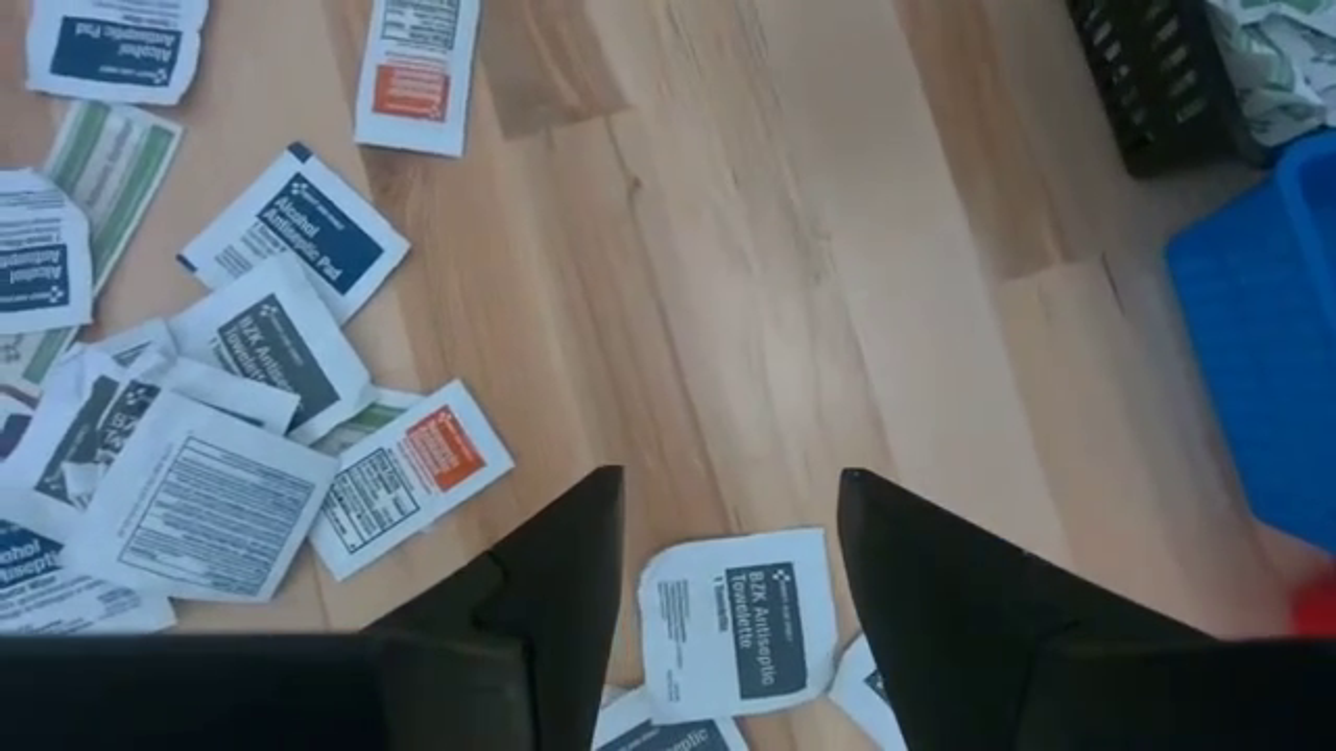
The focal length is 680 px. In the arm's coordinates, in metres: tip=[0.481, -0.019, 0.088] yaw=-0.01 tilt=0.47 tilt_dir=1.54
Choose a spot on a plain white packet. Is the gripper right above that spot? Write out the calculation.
Plain white packet: at (740, 639)
Where the gripper would land: (703, 472)
Gap right in the picture ≈ 0.010 m
Gap up in the picture ≈ -0.048 m
Picture right, in the arm's axes = (cos(yaw), sin(yaw)) = (cos(-0.01), sin(-0.01)) = (1.000, -0.010)
Picture up, in the arm's axes = (-sin(yaw), cos(yaw)) = (0.010, 1.000)
Move = gap right × picture right + gap up × picture up = 0.010 × (1.000, -0.010) + (-0.048) × (0.010, 1.000) = (0.010, -0.048) m
Goal = tip + move = (0.481, -0.019) + (0.010, -0.048) = (0.491, -0.067) m
Distance to move = √(0.010² + (-0.048)²) = 0.049 m
Lined up (within 0.02 m)? 0.049 ≥ 0.02, so no
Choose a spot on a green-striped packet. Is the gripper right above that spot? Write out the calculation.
Green-striped packet: at (391, 403)
Where the gripper would land: (703, 472)
Gap right in the picture ≈ -0.093 m
Gap up in the picture ≈ 0.020 m
Picture right, in the arm's axes = (cos(yaw), sin(yaw)) = (cos(-0.01), sin(-0.01)) = (1.000, -0.010)
Picture up, in the arm's axes = (-sin(yaw), cos(yaw)) = (0.010, 1.000)
Move = gap right × picture right + gap up × picture up = -0.093 × (1.000, -0.010) + 0.020 × (0.010, 1.000) = (-0.093, 0.021) m
Goal = tip + move = (0.481, -0.019) + (-0.093, 0.021) = (0.388, 0.002) m
Distance to move = √((-0.093)² + 0.021²) = 0.095 m
Lined up (within 0.02 m)? 0.095 ≥ 0.02, so no
